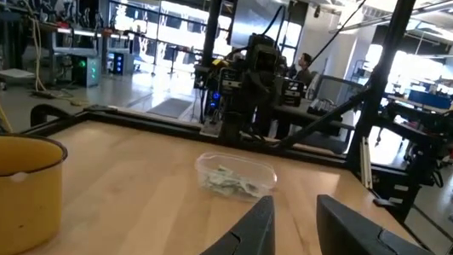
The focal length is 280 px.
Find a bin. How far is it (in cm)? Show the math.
Location: (30, 157)
Endpoints: (30, 136), (30, 247)
Size in pixels = 247 − 136 = 111 px
Real size ≈ 12.4 cm
Depth = focal length × real size ÷ size in pixels = 280 × 12.4 ÷ 111 = 31.3 cm
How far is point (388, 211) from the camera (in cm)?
58.9
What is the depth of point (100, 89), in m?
3.913
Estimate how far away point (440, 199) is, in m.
3.071
